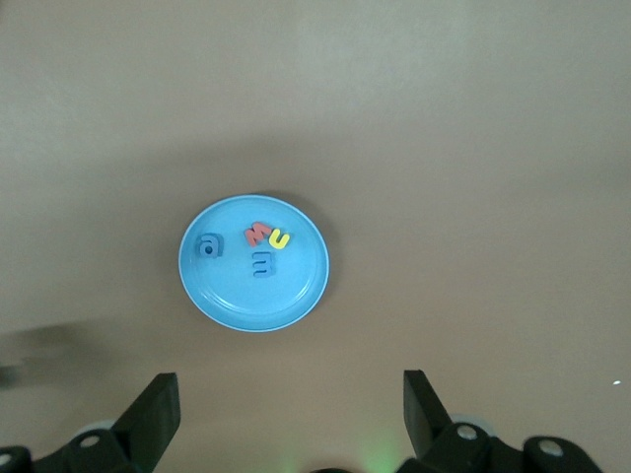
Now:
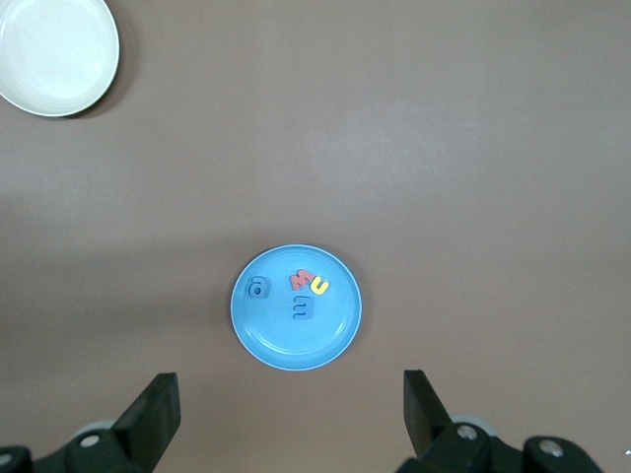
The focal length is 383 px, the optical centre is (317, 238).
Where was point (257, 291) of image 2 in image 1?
[209, 250]
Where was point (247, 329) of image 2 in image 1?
[203, 291]
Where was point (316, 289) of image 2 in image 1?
[276, 243]
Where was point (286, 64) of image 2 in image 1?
out of view
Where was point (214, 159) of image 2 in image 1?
[132, 93]
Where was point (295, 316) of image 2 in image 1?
[255, 274]
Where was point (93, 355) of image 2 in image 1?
[40, 328]
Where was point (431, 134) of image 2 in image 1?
[405, 41]
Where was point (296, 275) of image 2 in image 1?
[251, 229]
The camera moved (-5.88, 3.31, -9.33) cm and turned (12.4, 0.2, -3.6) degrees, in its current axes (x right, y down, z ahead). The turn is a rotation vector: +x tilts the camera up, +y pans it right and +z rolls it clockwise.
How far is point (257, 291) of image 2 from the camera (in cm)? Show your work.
In image 1: (209, 250)
Lens distortion: small
Without the rotation = (209, 250) rotated by (-12.4, -0.2, 3.6) degrees = (201, 328)
Disparity in x = 201 - 257 = -56 px
Pixels from centre = 201 - 317 = -116 px
Depth = (focal length * move right - pixels from centre * move ahead) / disparity = (383 * (-5.88) - (-116) * (-9.33)) / (-56) = (-2252.04 - 1082.28) / (-56) = -3334.32 / (-56) = 59.5 cm
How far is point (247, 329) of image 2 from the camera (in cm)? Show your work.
In image 1: (203, 291)
Lens distortion: small
Without the rotation = (203, 291) rotated by (-12.4, -0.2, 3.6) degrees = (189, 372)
Disparity in x = 189 - 247 = -58 px
Pixels from centre = 189 - 317 = -128 px
Depth = (focal length * move right - pixels from centre * move ahead) / disparity = (383 * (-5.88) - (-128) * (-9.33)) / (-58) = (-2252.04 - 1194.24) / (-58) = -3446.28 / (-58) = 59.4 cm
